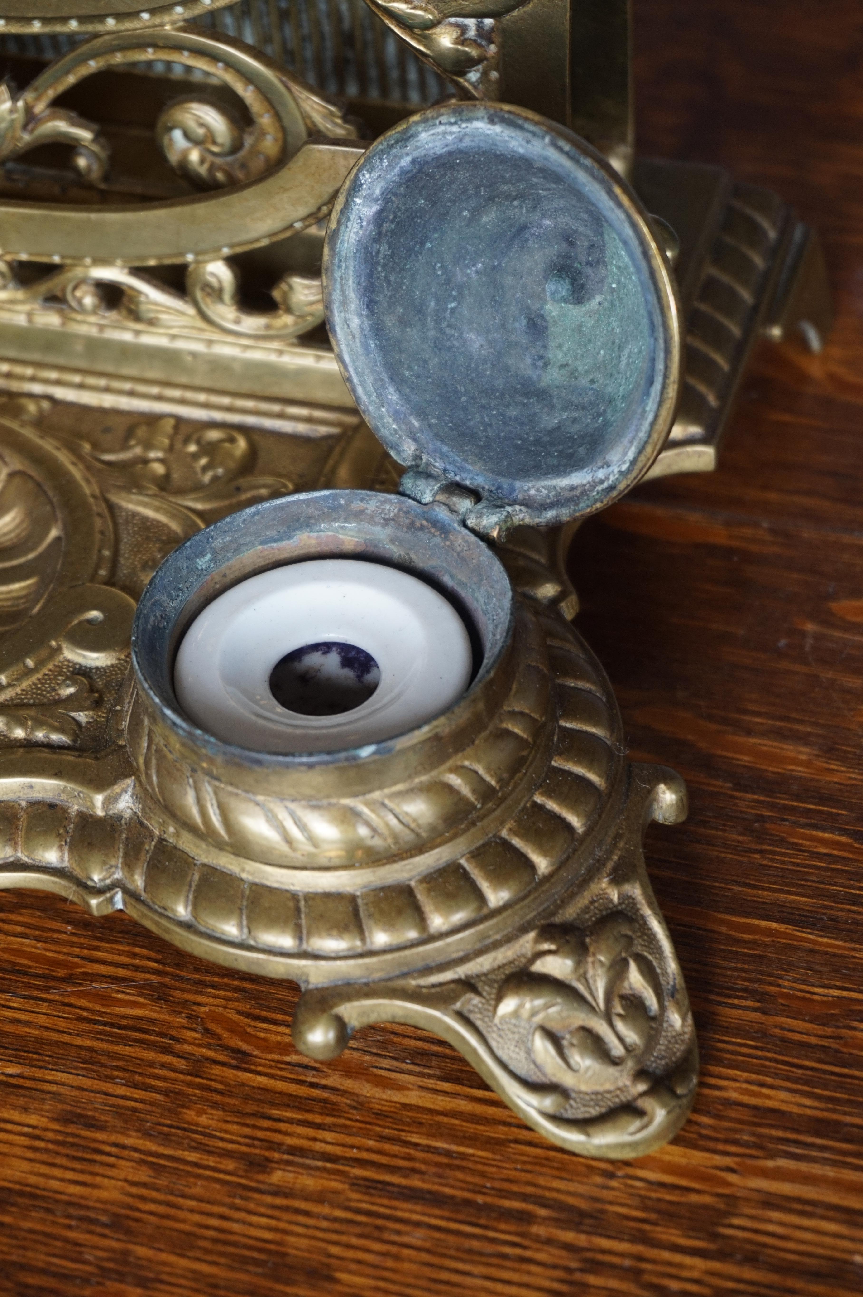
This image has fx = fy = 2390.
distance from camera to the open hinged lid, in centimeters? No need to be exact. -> about 32 cm
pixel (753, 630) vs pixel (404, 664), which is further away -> pixel (753, 630)
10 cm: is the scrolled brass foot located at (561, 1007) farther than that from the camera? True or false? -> true
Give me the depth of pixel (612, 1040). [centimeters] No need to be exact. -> about 29 cm
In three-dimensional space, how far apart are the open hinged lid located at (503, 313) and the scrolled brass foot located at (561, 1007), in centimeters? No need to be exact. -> about 9 cm
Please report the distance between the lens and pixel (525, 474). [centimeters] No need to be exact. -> about 32 cm
